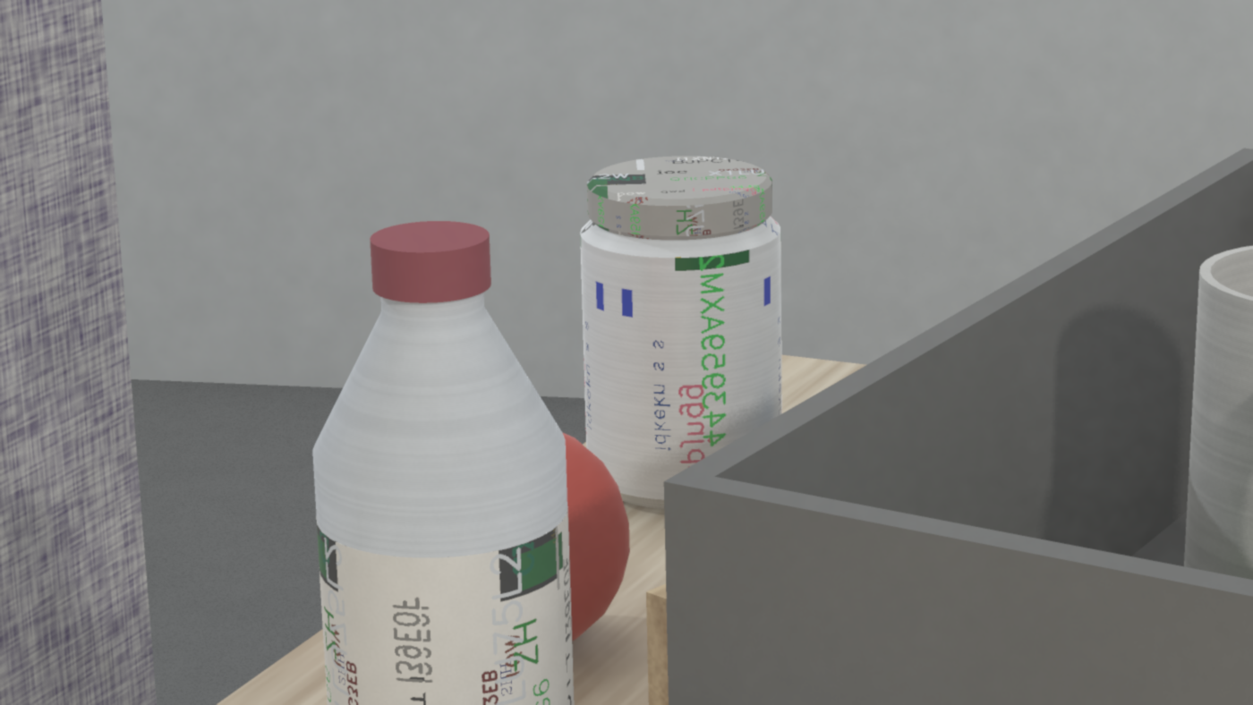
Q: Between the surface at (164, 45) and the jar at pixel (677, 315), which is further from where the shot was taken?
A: surface at (164, 45)
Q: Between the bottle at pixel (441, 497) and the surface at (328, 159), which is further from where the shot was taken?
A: surface at (328, 159)
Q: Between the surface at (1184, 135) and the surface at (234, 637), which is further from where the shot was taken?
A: surface at (1184, 135)
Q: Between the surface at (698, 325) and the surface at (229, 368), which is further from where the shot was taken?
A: surface at (229, 368)
